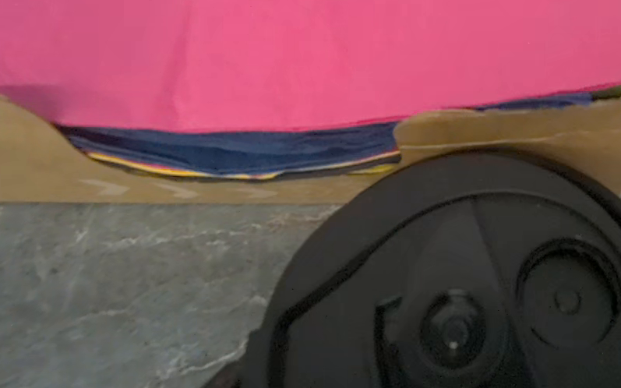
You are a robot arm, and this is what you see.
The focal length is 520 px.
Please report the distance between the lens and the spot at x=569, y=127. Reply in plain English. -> Looks like 113 millimeters.
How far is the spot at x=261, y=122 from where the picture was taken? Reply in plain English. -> 132 millimeters.
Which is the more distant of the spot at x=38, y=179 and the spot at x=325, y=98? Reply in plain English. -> The more distant is the spot at x=38, y=179.
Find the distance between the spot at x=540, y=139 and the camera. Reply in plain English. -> 118 millimeters.
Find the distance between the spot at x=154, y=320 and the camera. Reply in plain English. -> The spot at x=154, y=320 sits about 173 millimeters away.
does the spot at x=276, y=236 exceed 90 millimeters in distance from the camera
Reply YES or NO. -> YES
